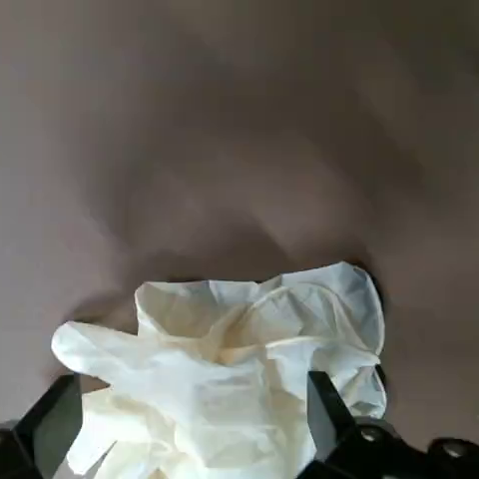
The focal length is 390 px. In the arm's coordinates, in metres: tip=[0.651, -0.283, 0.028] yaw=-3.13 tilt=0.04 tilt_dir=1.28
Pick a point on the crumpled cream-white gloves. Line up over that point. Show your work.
Crumpled cream-white gloves: pixel (228, 379)
Where the gripper would land: (197, 376)
Offset right in the image: about 0.013 m
Offset up in the image: about 0.000 m
Image right, in the arm's axes = (cos(yaw), sin(yaw)) = (cos(-3.13), sin(-3.13)) = (-1.000, -0.012)
Image up, in the arm's axes = (-sin(yaw), cos(yaw)) = (0.012, -1.000)
Move = offset right * image right + offset up * image up = 0.013 * (-1.000, -0.012) + 0.000 * (0.012, -1.000) = (-0.013, 0.000) m
Goal = tip + move = (0.651, -0.283) + (-0.013, 0.000) = (0.638, -0.283) m
Length of the move = sqrt((-0.013)^2 + 0.000^2) = 0.013 m
Lined up before moving (within 0.02 m)? 0.013 < 0.02, so yes
